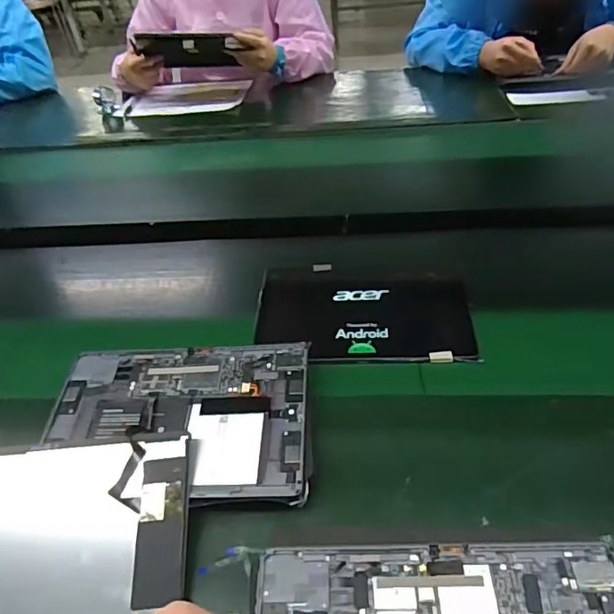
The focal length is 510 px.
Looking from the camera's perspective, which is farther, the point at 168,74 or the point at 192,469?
the point at 168,74

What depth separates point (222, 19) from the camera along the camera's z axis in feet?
4.17

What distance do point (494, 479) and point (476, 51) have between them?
1.03 metres

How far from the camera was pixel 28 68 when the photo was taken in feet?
4.21

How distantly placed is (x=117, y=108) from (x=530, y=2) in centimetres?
101.7

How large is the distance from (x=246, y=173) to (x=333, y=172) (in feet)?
0.79

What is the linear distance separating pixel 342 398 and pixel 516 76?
3.109ft

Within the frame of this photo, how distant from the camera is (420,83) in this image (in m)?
1.28

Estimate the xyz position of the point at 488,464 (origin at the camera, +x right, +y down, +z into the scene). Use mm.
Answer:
(166, 144, 461)

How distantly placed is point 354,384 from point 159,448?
0.20 m

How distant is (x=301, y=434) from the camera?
0.47m

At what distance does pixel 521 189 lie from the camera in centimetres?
143.5

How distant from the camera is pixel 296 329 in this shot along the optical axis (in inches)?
23.41

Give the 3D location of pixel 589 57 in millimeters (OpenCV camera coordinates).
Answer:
(576, -509, 1030)

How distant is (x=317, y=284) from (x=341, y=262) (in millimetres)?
59

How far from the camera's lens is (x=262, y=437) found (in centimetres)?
47.4

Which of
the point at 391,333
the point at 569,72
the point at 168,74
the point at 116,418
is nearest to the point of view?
the point at 116,418

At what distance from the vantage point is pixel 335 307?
2.045ft

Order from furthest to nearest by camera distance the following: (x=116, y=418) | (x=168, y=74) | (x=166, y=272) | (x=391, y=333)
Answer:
(x=168, y=74) > (x=166, y=272) > (x=391, y=333) > (x=116, y=418)

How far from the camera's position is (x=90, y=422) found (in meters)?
0.51

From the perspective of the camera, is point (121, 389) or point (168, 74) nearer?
point (121, 389)

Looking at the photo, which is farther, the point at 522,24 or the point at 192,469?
the point at 522,24

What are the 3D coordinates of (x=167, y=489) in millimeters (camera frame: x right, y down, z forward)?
(-120, 158, 439)
